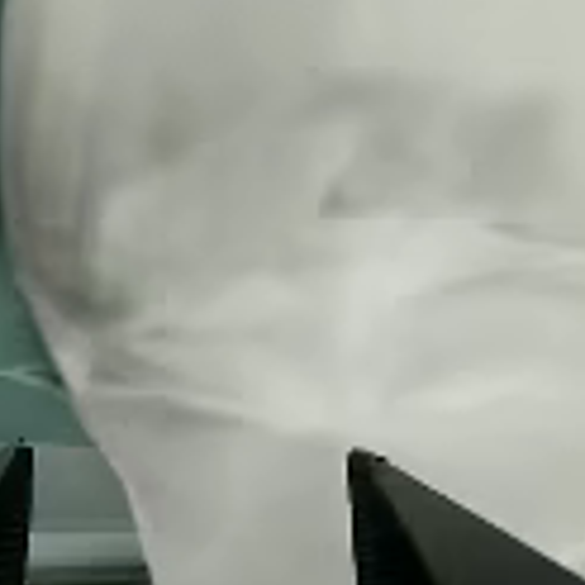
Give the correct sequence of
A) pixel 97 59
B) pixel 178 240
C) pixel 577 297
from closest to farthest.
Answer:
pixel 97 59
pixel 178 240
pixel 577 297

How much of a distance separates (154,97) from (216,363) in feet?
0.245

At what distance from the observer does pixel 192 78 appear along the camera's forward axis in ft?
0.471

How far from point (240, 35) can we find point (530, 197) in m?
0.074

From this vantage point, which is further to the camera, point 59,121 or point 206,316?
point 206,316

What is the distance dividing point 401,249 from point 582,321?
6.7cm

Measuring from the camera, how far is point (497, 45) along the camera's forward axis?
0.521 ft

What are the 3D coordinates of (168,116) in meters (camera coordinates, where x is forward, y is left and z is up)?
(0.148, 0.016, 0.023)

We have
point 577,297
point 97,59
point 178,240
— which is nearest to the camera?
point 97,59

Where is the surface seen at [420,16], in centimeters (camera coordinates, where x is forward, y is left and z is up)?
(14.9, -1.6, 3.5)

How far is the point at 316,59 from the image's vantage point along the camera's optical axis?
0.487 ft

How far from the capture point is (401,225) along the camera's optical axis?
0.620ft

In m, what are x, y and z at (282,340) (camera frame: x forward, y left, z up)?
(0.209, 0.002, -0.009)

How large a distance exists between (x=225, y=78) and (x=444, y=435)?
5.85 inches

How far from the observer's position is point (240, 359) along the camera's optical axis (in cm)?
20.9

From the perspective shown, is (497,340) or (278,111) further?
(497,340)

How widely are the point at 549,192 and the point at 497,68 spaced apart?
0.127 feet

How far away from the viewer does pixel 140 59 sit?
0.451ft

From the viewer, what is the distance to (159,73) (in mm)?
141

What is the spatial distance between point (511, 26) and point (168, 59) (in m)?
0.048

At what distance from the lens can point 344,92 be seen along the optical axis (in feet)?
0.512

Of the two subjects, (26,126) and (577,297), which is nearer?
(26,126)

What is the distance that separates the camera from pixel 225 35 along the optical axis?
0.456 feet
